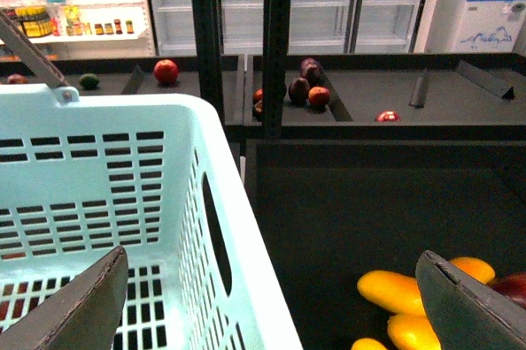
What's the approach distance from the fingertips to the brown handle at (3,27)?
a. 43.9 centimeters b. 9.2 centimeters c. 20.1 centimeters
c.
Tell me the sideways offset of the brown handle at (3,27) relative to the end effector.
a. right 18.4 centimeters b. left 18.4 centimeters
b.
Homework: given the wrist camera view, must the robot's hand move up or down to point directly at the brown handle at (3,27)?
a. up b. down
a.
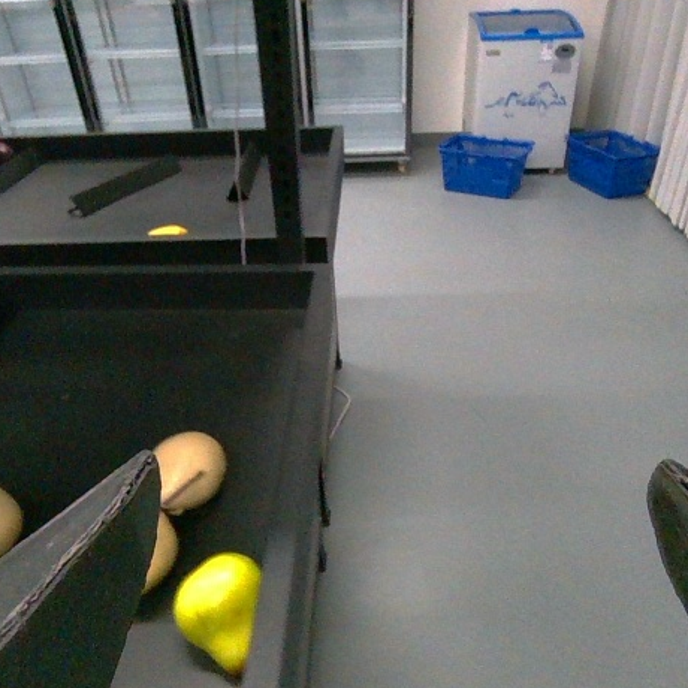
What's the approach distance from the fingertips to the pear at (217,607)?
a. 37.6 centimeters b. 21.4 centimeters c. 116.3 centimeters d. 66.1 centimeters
b.
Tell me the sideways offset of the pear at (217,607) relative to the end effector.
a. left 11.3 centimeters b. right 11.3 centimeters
a.
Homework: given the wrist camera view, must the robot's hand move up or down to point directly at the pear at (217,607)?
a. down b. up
a.
